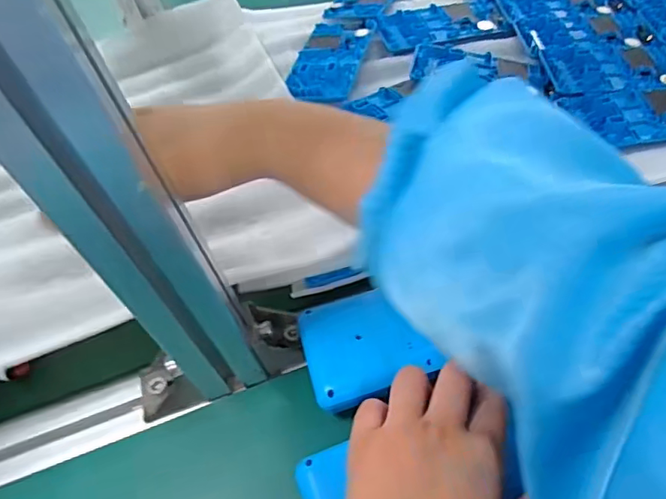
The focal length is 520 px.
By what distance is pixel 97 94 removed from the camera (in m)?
0.199

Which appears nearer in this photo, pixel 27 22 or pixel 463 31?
pixel 27 22

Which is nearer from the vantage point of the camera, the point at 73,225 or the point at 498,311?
the point at 498,311

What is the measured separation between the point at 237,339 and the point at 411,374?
0.354 ft

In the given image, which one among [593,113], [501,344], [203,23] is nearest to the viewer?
[501,344]

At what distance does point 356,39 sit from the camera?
1.754 ft

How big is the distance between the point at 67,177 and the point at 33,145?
0.051 feet

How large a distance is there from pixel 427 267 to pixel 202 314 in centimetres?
14.6

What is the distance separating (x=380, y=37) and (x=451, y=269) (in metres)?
0.423

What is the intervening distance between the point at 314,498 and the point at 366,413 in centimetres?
5.3

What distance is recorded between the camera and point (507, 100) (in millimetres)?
187

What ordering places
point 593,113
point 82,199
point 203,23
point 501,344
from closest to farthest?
1. point 501,344
2. point 82,199
3. point 593,113
4. point 203,23

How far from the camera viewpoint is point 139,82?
56.9cm

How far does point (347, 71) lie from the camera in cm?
50.2

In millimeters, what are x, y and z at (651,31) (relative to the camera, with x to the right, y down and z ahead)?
(326, -223, 490)

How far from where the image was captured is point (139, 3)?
587 millimetres

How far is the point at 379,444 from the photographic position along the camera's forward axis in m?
0.235

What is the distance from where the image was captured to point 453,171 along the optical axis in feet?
0.598

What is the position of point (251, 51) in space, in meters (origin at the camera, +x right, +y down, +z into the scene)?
(-0.076, -0.197, 0.548)

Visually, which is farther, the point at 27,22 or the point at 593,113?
the point at 593,113

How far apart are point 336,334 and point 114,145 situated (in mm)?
170

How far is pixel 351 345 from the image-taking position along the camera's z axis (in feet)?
1.047

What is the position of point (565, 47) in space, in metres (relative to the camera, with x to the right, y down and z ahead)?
(0.224, -0.193, 0.474)
